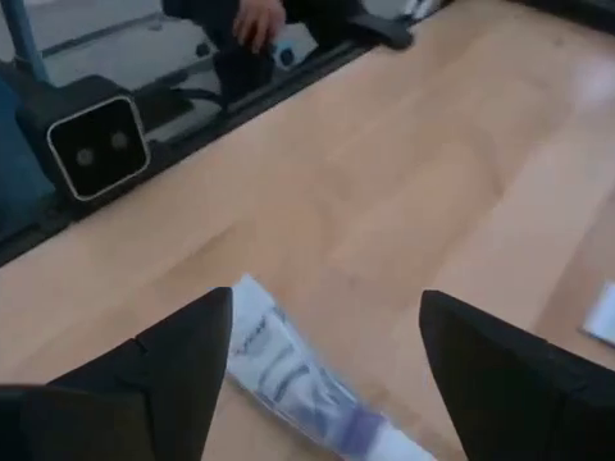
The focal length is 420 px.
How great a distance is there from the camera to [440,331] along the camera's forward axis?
9.6 cm

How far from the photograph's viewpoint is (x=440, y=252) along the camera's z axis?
0.208 metres

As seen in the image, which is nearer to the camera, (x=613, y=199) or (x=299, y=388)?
(x=299, y=388)

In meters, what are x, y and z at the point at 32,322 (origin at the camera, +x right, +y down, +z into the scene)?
(-0.114, 0.038, 0.167)

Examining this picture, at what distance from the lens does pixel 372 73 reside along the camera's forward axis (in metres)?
0.313

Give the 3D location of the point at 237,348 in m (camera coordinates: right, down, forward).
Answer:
(-0.027, 0.045, 0.157)

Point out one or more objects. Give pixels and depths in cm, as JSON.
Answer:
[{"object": "tube", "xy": [286, 372], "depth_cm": 14.5}]

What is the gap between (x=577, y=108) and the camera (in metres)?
0.303

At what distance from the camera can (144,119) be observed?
21.4 centimetres

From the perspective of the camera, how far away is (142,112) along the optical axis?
213 millimetres

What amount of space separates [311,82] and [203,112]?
3.40 inches

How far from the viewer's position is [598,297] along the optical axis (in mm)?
197

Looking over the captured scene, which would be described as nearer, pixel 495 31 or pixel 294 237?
pixel 294 237

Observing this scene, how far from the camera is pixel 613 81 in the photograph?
33.2cm

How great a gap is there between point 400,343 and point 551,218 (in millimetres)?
121

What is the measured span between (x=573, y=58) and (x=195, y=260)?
355 millimetres

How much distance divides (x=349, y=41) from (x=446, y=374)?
0.310 meters

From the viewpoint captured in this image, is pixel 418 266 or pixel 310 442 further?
pixel 418 266
